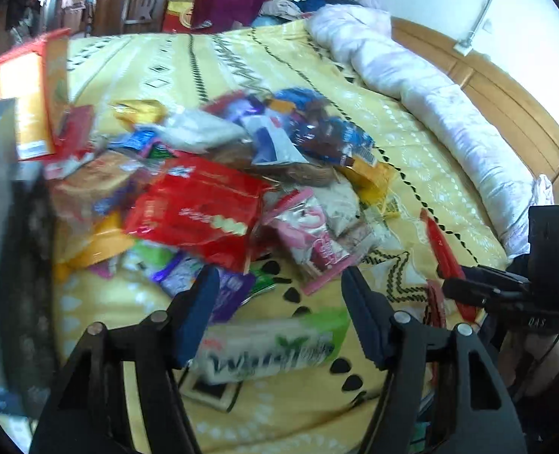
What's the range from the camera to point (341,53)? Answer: Roughly 0.720m.
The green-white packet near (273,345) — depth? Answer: Roughly 0.135m.
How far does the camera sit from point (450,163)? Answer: Roughly 0.489m.
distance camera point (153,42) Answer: Roughly 0.541m.
